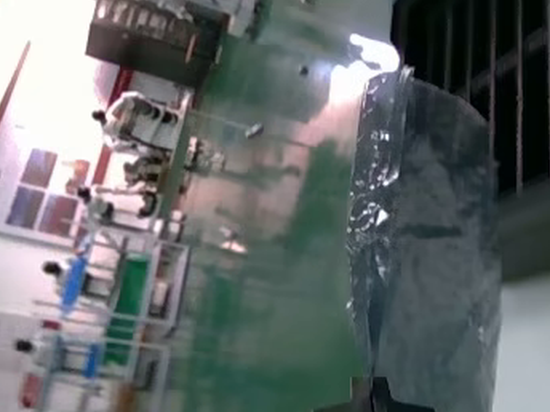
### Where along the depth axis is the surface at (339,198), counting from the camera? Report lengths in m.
3.30 m

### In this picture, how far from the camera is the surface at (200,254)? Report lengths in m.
6.37 m

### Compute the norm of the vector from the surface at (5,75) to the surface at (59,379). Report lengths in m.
3.80 m

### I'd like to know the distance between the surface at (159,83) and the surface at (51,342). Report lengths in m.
3.70 m

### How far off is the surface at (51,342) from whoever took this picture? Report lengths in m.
6.51 m

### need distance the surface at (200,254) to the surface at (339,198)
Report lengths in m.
3.29 m

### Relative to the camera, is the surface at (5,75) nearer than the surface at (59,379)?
No

